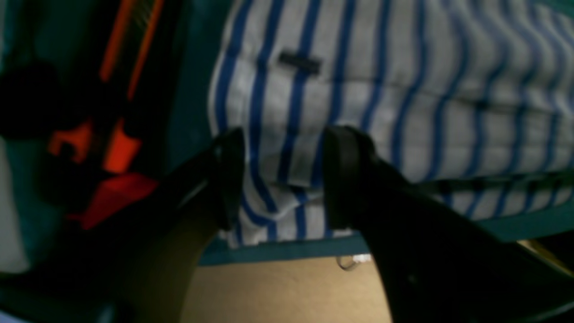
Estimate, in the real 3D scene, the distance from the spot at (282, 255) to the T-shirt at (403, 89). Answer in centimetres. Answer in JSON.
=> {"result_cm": 13.5}
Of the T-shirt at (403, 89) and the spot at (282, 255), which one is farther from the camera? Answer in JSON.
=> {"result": "spot at (282, 255)"}
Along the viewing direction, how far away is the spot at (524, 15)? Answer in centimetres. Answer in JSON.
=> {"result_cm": 14.7}
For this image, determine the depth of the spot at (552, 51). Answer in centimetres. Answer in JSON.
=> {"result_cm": 14.6}
